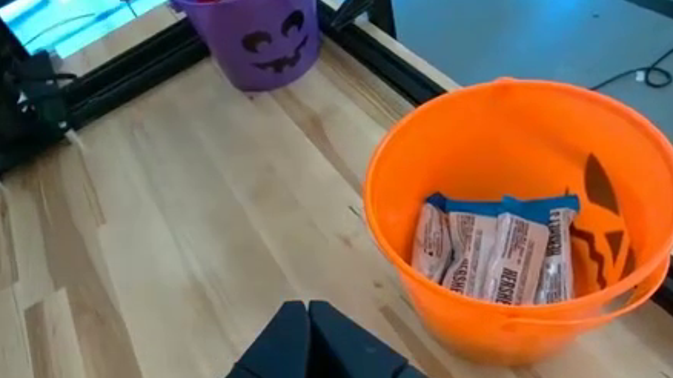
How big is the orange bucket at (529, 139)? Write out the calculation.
True size ≈ 14.2 cm
Opposite edges: (399, 275), (663, 136)
Size in the image = √((663 − 399)² + (275 − 136)²) = 298 px
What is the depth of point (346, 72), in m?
0.515
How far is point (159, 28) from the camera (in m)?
0.677
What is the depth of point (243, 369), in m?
0.073
